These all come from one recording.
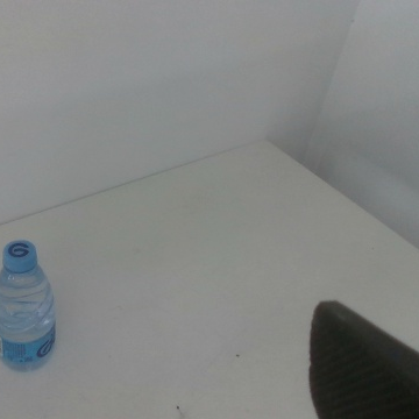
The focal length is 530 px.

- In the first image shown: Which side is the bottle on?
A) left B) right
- A
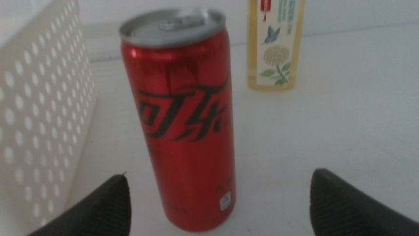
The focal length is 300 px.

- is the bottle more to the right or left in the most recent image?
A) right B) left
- A
